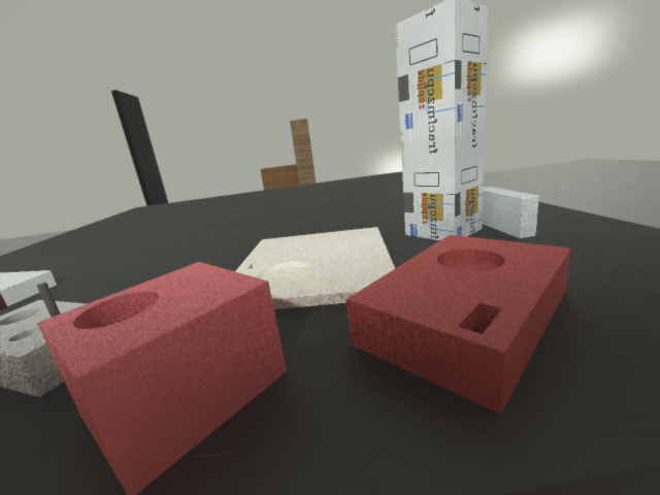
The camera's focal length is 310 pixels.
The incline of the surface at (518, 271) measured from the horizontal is 0°.
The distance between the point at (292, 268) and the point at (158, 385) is 17.2 centimetres.
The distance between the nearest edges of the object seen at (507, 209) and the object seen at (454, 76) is 1.0 centimetres.
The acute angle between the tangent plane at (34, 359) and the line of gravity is 0°.
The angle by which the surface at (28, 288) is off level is 90°.
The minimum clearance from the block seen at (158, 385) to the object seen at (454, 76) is 20.5 centimetres.
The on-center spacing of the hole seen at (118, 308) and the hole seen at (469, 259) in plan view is 17.8 centimetres.
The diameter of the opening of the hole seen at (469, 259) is 3.6 centimetres.
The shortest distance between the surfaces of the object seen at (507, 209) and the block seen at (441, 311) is 8.8 centimetres.
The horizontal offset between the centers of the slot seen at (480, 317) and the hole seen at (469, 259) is 6.5 centimetres.
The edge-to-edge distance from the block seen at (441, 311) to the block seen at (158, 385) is 3.6 centimetres.
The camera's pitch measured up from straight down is 72°.
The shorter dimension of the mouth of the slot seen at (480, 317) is 0.9 centimetres.
